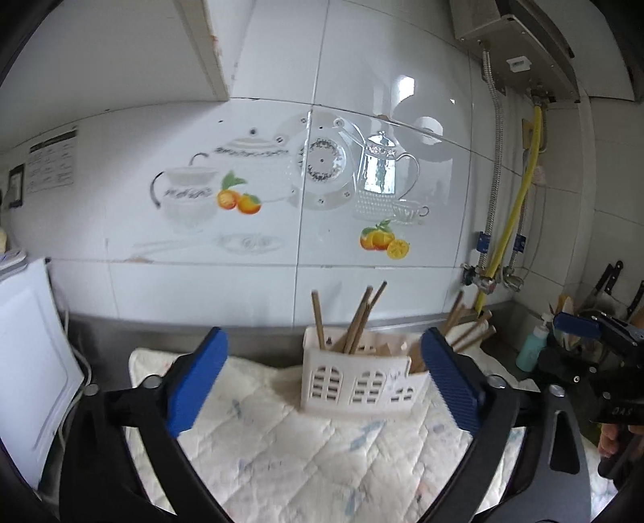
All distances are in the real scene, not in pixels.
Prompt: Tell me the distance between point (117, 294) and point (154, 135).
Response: 10.5 in

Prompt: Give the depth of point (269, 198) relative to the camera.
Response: 13.5 in

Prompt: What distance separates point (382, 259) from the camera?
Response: 16.7 in

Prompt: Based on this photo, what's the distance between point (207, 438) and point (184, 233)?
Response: 12.1 in

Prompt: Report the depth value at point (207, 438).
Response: 10.3 in

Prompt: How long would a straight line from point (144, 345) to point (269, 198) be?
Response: 13.3 in

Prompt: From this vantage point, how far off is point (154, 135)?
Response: 10.4 in

